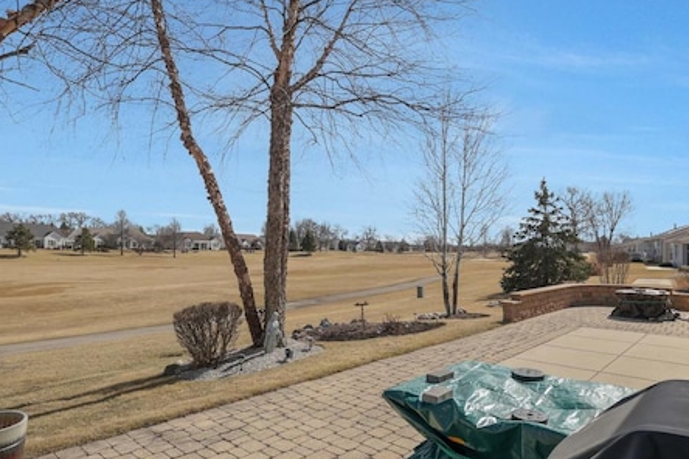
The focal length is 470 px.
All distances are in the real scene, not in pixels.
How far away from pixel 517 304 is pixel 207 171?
8.15 meters

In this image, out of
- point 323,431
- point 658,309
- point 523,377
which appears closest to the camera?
point 523,377

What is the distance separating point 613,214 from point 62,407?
30003mm

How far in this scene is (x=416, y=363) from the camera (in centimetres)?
765

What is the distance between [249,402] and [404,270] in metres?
54.1

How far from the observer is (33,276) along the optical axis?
44.7m

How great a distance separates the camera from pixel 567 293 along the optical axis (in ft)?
46.1

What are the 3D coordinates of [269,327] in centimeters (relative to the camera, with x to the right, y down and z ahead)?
(-146, 195, 912)

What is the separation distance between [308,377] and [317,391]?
0.65 metres

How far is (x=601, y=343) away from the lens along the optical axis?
861 cm

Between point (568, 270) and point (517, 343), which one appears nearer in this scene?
point (517, 343)

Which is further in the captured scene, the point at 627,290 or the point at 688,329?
the point at 627,290

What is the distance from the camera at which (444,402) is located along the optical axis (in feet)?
8.88

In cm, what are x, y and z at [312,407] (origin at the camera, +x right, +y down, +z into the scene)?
(-39, 221, 568)

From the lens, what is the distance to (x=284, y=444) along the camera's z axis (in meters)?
4.58

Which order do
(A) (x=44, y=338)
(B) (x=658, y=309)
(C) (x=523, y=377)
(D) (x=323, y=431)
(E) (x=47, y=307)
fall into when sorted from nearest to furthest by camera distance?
(C) (x=523, y=377)
(D) (x=323, y=431)
(B) (x=658, y=309)
(A) (x=44, y=338)
(E) (x=47, y=307)

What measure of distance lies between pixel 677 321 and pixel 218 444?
11.3m

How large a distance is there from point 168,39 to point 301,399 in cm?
562

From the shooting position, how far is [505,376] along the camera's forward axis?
3.27 meters

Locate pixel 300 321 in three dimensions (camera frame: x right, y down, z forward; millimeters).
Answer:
(-1825, 3911, 19501)

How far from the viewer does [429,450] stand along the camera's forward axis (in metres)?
3.05

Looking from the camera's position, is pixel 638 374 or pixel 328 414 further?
pixel 638 374

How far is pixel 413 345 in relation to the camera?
901 cm
